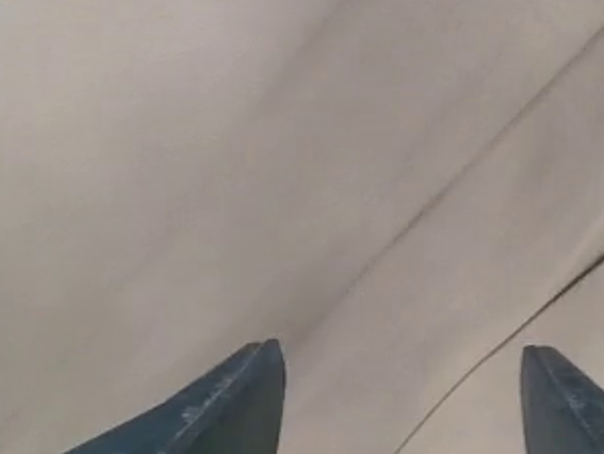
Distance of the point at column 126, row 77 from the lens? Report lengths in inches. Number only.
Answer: 8.0
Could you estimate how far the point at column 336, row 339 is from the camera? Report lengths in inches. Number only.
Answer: 8.5
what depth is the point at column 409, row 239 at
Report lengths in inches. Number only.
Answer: 8.2
